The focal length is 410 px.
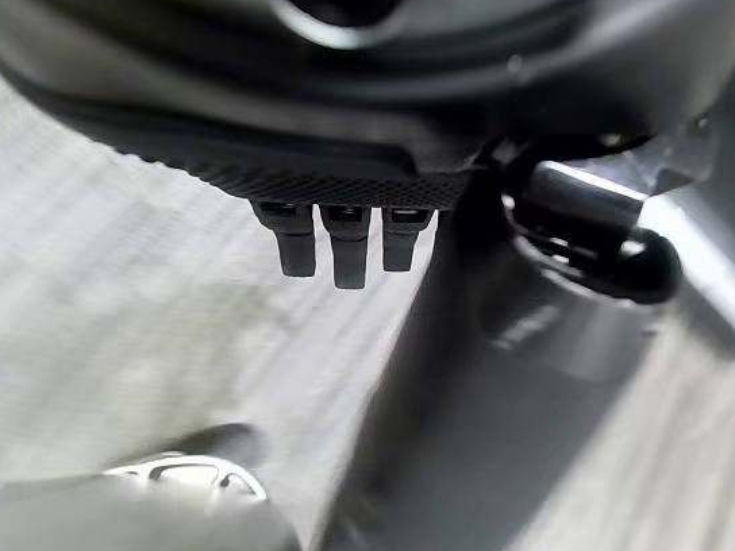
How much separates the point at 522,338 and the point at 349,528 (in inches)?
3.22

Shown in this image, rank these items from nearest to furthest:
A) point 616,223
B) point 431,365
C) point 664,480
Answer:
1. point 616,223
2. point 431,365
3. point 664,480

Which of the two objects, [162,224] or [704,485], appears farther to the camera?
[704,485]

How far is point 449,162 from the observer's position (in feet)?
0.213

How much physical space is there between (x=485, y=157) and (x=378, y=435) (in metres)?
0.066

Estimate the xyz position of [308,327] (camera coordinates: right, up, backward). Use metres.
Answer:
(-0.082, -0.074, -0.587)

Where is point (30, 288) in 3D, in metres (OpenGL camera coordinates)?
(-0.383, -0.015, -0.498)

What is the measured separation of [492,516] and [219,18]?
0.328 feet

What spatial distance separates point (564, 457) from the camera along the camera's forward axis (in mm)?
74

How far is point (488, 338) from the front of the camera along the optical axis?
2.63 inches

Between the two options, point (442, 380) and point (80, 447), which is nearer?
point (442, 380)

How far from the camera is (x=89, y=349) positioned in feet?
1.669

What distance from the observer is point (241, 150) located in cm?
6.9

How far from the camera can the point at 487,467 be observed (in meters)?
0.079

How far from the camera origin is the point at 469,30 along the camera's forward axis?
0.156 feet

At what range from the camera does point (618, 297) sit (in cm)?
5.7

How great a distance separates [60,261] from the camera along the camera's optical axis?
0.510 metres

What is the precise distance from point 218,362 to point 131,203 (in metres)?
0.228

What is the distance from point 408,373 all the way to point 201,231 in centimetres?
53.3

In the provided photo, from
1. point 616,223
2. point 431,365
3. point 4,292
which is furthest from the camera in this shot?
point 4,292

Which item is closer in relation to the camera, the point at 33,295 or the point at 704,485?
the point at 33,295

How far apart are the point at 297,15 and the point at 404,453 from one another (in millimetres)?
80

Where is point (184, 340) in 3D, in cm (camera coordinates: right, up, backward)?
(-23.0, -8.3, -53.8)
